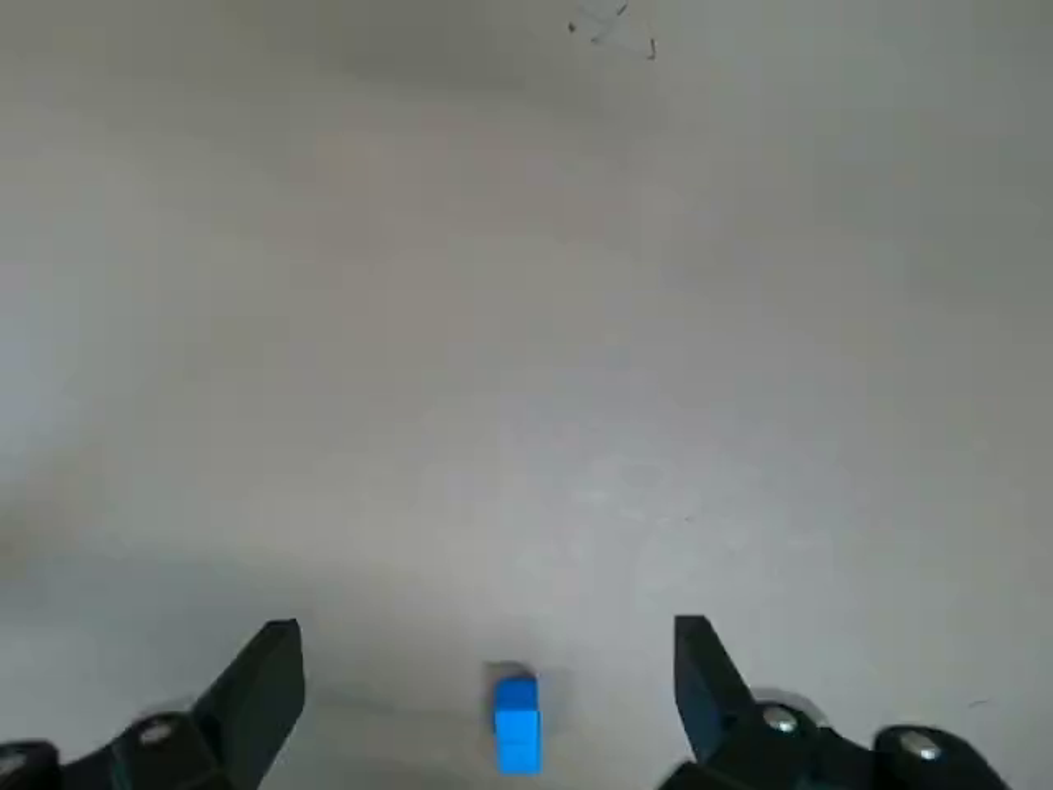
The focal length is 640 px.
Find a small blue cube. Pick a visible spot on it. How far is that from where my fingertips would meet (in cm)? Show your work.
Where the fingertips would meet: pixel (493, 621), depth ≈ 15.6 cm
Small blue cube: pixel (517, 711), depth ≈ 28.5 cm
Ahead = object depth - fingertip depth = 28.5 - 15.6 = 12.9 cm
Right of the fingertips ≈ 0.3 cm
Down from the fingertips ≈ 8.6 cm
Total distance = √(ahead² + right² + down²) = √(12.9² + 0.3² + 8.6²) = 15.5 cm
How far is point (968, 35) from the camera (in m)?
0.22
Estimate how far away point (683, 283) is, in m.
0.25
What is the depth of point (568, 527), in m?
0.28
